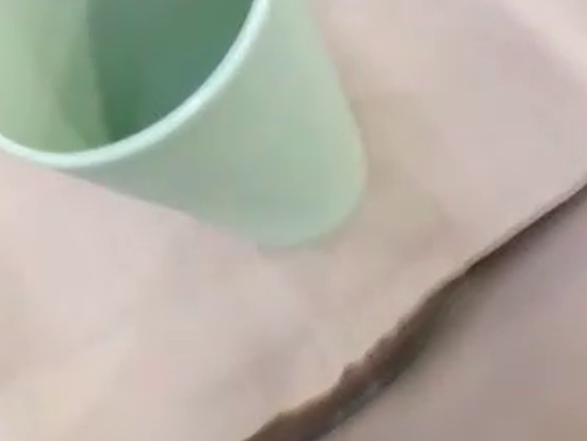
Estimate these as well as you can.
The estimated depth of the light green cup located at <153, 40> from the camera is 9.4 inches.
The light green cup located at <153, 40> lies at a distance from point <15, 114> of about 2.6 inches.
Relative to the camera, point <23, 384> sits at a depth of 12.7 inches.
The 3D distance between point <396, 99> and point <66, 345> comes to 7.0 inches.
